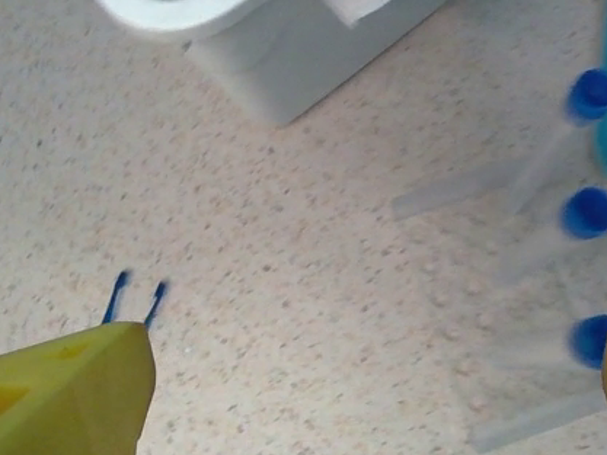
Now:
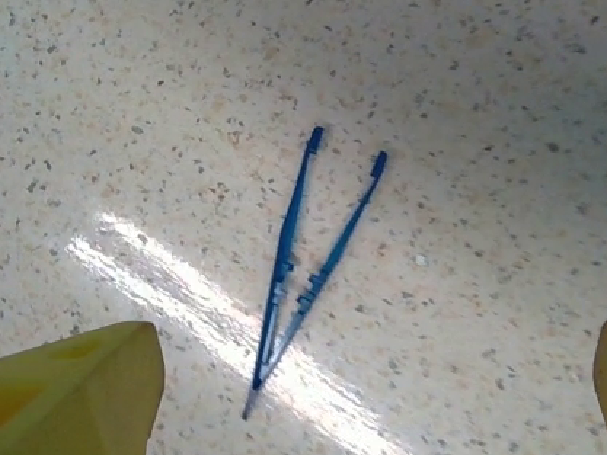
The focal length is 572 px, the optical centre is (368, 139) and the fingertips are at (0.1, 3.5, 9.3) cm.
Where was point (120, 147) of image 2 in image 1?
out of view
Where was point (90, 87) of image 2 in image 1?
out of view
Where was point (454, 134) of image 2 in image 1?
[208, 267]
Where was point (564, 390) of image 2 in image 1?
[281, 427]
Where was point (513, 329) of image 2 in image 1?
[246, 388]
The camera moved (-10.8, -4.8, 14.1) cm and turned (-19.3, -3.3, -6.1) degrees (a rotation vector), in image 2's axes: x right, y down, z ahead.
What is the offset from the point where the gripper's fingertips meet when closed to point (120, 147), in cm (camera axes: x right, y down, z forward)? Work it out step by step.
Same point in image 1: out of view, so can't triangulate
Depth by eye: about 21.6 cm
Right of the camera = (x - centre x) * depth / focal length = (120 - 368) * 21.6 / 572 = -9.4 cm
Down from the camera = (y - centre y) * depth / focal length = (147 - 139) * 21.6 / 572 = 0.3 cm
From the fingertips = (right, down, depth) - fingertips = (-9.4, 0.3, 21.6) - (0.1, 3.5, 9.3) = (-9.5, -3.2, 12.3) cm
Between the fingers? no
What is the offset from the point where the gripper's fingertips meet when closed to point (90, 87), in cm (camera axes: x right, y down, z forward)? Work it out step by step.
Same point in image 1: out of view, so can't triangulate
Depth by eye: about 21.8 cm
Right of the camera = (x - centre x) * depth / focal length = (90 - 368) * 21.8 / 572 = -10.6 cm
Down from the camera = (y - centre y) * depth / focal length = (87 - 139) * 21.8 / 572 = -2.0 cm
From the fingertips = (right, down, depth) - fingertips = (-10.6, -2.0, 21.8) - (0.1, 3.5, 9.3) = (-10.7, -5.5, 12.5) cm
Between the fingers? no
